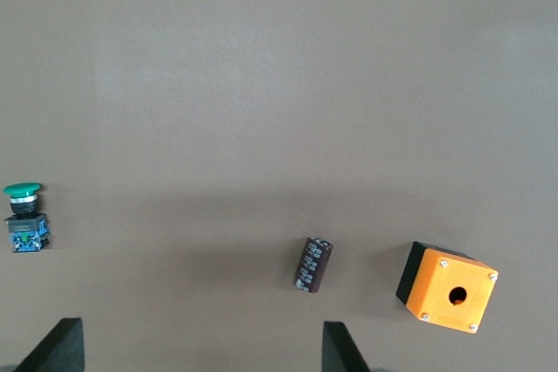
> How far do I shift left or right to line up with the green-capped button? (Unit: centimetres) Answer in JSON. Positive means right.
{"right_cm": -22.9}
